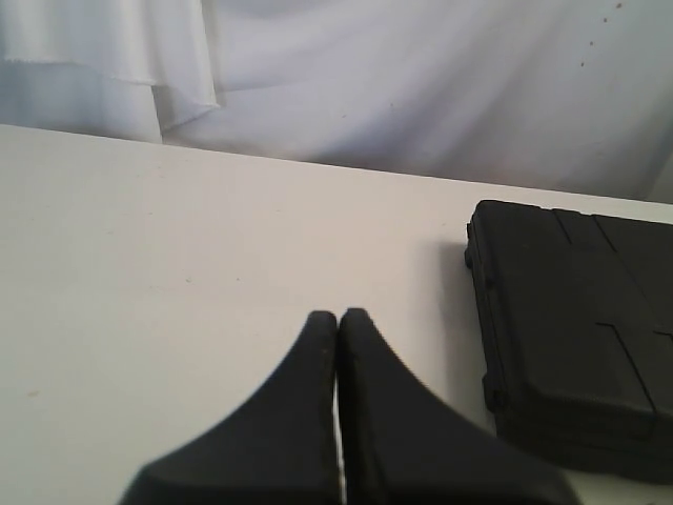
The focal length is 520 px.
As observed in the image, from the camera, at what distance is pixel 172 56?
79.6 cm

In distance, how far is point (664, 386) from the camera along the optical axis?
0.31 meters

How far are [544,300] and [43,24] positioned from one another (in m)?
0.75

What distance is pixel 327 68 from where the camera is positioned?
80.2cm

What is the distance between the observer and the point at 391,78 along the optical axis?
0.80 meters

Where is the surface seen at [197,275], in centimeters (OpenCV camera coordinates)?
(-12.2, 4.1, 46.2)

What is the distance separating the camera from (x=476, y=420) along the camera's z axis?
0.35 m

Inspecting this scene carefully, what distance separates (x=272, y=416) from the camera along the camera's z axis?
72 mm

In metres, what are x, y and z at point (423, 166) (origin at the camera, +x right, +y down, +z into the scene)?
(0.150, -0.105, 0.875)

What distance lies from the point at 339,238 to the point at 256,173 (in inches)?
7.16

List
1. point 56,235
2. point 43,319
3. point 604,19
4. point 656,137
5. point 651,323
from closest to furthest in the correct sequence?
1. point 651,323
2. point 43,319
3. point 56,235
4. point 604,19
5. point 656,137

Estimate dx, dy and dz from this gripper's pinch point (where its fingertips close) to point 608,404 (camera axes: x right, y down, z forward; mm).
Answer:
(152, 66, 173)

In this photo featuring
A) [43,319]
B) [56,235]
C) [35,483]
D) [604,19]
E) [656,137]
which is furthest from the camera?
[656,137]

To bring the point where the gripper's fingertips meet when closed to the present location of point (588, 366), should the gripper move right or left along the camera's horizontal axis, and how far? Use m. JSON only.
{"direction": "right", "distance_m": 0.153}

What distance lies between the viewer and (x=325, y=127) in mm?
845

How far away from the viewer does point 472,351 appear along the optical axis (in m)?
0.40

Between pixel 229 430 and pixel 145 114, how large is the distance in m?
0.82

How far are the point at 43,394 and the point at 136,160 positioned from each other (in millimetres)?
386

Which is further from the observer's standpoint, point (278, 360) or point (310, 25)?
point (310, 25)

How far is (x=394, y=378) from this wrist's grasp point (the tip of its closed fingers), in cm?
3.6

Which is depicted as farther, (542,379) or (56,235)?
(56,235)

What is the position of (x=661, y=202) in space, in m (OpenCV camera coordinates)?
(0.552, -0.045, 0.883)

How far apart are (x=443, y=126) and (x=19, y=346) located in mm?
664

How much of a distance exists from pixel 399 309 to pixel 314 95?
481mm

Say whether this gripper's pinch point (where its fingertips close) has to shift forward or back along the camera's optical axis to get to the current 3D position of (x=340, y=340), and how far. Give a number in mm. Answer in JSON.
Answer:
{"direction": "back", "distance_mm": 20}

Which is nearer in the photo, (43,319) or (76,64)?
(43,319)

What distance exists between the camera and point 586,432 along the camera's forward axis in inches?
11.82
